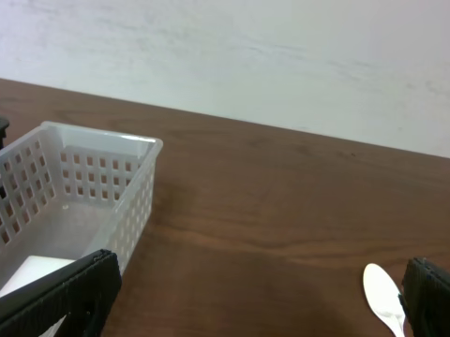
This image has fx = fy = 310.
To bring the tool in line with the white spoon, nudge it right.
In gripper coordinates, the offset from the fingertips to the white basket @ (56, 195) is 225 mm left, 96 mm down and 218 mm forward.
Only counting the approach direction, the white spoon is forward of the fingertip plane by 159 mm.
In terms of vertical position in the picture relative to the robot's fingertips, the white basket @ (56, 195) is further up.
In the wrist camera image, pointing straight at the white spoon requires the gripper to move down.
